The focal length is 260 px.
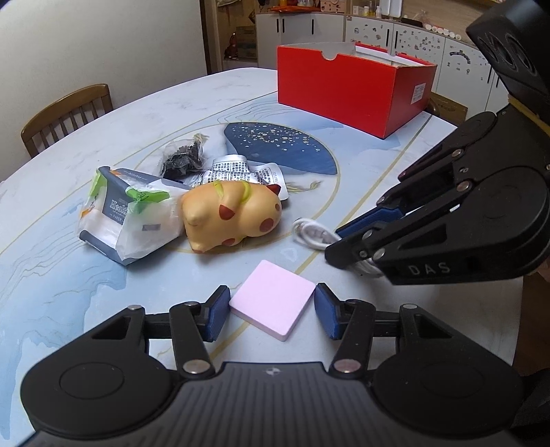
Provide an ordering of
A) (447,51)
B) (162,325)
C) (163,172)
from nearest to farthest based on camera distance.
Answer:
(162,325), (163,172), (447,51)

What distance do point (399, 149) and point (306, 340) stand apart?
285 mm

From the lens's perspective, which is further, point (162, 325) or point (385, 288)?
point (385, 288)

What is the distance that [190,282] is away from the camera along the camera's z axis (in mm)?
177

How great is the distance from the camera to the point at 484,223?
0.066 m

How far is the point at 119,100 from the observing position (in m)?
0.958

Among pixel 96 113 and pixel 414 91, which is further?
pixel 96 113

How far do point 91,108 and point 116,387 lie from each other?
4.089ft

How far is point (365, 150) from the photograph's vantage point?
302mm

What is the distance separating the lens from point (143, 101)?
502 mm

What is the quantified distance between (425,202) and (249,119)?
11.99 inches

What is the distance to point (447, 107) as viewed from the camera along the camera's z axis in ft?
4.347

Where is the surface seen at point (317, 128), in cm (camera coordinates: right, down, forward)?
(6.5, -14.4, 34.5)

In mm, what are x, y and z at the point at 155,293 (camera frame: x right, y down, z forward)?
(-85, 47, 170)

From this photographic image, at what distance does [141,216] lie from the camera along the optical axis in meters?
0.163

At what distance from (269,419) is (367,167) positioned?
278 mm

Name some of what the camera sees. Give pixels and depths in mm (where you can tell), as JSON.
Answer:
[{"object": "tissue pack", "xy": [127, 213]}, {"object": "foil sachet", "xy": [240, 171], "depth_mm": 245}, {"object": "cable", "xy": [310, 235]}, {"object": "yellow spotted squishy toy", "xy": [230, 217], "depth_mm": 171}, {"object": "open red box", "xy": [351, 85], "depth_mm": 309}]

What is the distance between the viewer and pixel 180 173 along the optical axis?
25.9 centimetres
